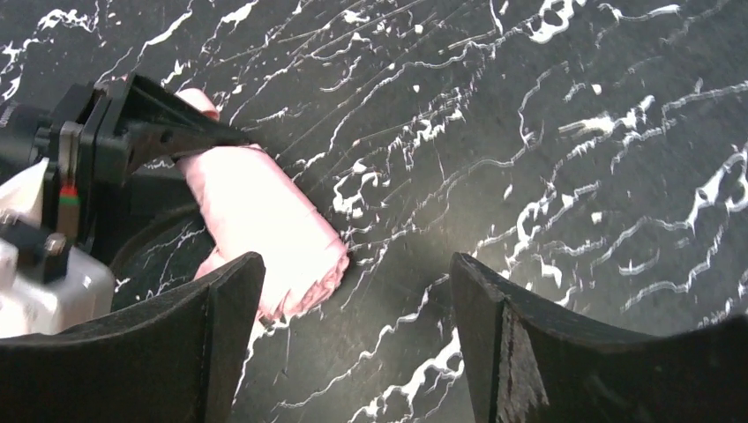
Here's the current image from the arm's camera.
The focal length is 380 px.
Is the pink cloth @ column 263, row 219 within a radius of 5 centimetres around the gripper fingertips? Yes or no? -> No
